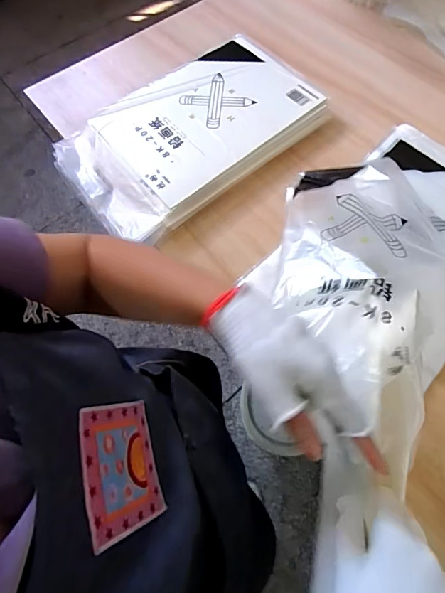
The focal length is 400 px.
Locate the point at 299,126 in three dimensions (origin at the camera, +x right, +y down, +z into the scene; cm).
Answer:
(14.2, -31.5, 67.4)

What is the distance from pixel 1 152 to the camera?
176.4cm

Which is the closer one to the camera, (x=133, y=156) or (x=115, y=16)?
(x=133, y=156)

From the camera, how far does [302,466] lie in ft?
4.213

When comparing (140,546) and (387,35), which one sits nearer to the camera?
(140,546)

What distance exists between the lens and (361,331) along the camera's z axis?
399mm

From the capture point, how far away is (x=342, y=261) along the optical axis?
1.496 feet

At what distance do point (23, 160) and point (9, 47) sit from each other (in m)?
0.714

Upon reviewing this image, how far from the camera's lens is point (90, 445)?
30.2 cm

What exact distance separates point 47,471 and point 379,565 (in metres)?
0.233

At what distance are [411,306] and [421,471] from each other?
242 millimetres

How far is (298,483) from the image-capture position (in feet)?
4.216

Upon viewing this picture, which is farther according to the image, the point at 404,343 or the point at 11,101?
the point at 11,101

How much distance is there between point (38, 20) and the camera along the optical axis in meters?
1.883

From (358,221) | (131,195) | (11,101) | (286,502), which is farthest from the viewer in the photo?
(11,101)

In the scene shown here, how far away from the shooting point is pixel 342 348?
0.394 metres

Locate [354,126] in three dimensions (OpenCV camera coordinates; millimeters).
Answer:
(260, -338, 711)

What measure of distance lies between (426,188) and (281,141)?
0.266 meters

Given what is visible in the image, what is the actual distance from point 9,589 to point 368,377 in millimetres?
287

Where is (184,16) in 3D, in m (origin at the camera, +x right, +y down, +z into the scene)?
(-0.093, -0.665, 0.834)

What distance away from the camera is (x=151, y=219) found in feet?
2.117

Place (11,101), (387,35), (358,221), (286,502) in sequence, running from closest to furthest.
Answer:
(358,221), (387,35), (286,502), (11,101)

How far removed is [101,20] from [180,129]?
1.725m
